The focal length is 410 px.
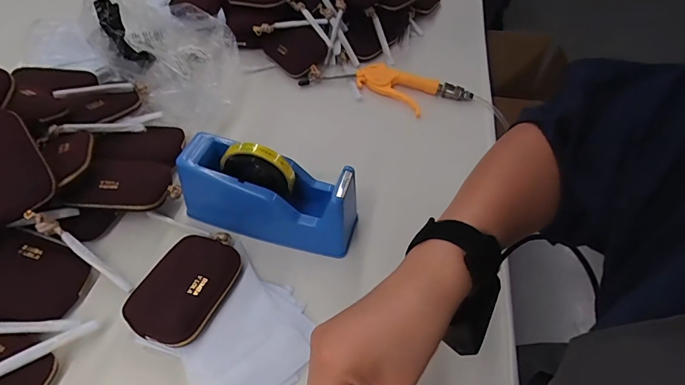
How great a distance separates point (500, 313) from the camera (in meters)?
0.428

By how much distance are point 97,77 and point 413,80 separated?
0.505m

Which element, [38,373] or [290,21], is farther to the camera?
[290,21]

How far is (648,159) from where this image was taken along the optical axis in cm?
26.3

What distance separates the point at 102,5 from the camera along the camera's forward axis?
603 millimetres

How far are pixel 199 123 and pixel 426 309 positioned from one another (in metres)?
0.453

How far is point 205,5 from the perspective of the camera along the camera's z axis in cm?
77.2

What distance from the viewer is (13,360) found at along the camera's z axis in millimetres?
367

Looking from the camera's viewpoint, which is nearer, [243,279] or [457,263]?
[457,263]

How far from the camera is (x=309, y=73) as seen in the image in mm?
691

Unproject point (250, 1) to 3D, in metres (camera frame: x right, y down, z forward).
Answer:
(-0.166, -0.343, 0.735)

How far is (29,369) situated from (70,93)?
0.353 m

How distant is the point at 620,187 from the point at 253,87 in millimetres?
568

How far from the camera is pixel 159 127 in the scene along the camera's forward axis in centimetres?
58.8

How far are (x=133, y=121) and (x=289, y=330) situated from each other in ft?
1.191

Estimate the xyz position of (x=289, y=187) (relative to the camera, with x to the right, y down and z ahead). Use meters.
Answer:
(-0.061, -0.006, 0.468)

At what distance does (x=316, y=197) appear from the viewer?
1.613ft

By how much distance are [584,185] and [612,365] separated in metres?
0.131

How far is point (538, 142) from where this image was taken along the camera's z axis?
0.331 m

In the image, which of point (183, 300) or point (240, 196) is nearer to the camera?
point (183, 300)

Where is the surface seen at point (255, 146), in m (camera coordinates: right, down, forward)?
(-0.093, -0.048, 0.433)

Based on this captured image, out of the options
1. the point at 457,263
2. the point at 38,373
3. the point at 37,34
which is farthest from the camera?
the point at 37,34

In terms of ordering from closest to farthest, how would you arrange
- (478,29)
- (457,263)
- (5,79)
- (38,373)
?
(457,263)
(38,373)
(5,79)
(478,29)
